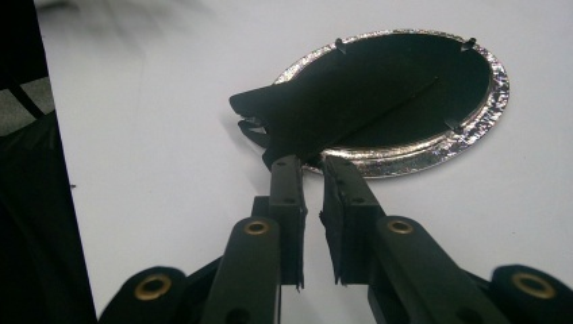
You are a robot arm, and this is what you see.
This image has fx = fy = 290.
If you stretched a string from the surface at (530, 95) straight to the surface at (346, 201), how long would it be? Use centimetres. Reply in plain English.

About 20 cm.

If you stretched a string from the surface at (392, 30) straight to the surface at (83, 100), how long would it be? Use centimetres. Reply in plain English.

About 24 cm.

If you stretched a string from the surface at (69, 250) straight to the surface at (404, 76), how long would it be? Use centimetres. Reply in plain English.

About 23 cm.

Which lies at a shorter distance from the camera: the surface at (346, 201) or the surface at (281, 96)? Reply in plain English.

The closer one is the surface at (346, 201).

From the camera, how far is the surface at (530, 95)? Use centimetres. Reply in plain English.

Estimated at 20 cm.

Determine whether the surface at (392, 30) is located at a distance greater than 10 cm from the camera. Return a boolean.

true

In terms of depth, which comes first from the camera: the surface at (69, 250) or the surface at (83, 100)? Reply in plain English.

The surface at (69, 250) is nearer the lens.

